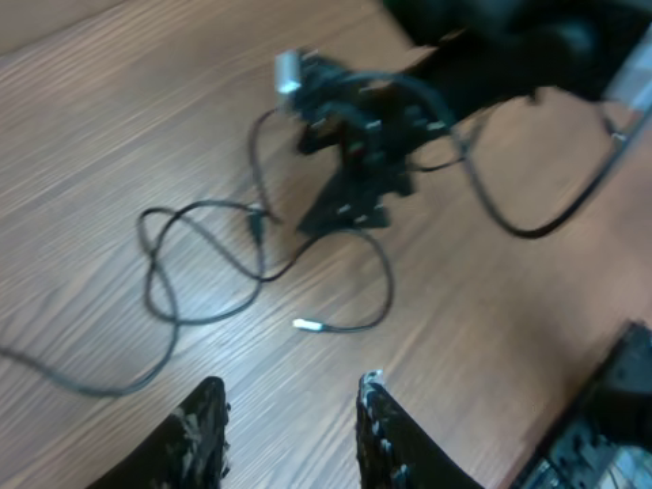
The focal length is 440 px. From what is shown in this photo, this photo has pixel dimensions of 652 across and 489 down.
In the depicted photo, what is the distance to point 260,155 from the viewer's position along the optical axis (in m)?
0.53

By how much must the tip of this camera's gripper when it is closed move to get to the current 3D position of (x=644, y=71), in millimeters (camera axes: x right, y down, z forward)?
(175, -125, 148)

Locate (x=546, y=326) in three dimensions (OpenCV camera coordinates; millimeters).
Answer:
(290, 109, 600)

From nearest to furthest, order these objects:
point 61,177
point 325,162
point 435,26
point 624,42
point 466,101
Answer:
1. point 624,42
2. point 435,26
3. point 466,101
4. point 61,177
5. point 325,162

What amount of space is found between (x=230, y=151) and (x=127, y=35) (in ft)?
0.63

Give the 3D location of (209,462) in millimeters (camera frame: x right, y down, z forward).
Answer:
(-22, 41, 80)

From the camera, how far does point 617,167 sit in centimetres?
72.0

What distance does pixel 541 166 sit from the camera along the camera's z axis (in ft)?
2.20

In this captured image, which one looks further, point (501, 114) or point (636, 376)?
point (501, 114)

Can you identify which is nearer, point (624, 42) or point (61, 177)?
point (624, 42)

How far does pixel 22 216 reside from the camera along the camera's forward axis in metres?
0.43

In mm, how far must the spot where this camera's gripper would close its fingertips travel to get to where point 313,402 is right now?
408

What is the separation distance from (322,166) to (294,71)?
24.7cm

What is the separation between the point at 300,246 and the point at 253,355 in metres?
0.14

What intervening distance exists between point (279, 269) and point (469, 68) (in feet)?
0.96

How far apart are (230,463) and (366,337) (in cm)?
19.9

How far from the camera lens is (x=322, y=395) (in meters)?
0.48

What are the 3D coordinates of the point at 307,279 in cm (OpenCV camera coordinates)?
(-2.2, 4.0, 51.3)

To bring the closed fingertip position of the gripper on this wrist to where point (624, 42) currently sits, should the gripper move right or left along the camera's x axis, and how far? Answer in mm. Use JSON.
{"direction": "right", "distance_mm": 162}

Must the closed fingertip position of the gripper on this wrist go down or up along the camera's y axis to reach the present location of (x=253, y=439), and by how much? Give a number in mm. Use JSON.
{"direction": "down", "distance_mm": 168}

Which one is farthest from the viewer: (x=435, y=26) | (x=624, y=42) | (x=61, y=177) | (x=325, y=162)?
(x=325, y=162)

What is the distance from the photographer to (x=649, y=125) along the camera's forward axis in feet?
2.53

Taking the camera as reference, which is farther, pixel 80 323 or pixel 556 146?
pixel 556 146

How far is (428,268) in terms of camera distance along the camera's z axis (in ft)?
1.86

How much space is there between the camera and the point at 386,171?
346 millimetres

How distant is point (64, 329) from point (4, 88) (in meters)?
0.28

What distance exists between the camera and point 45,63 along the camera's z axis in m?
0.48
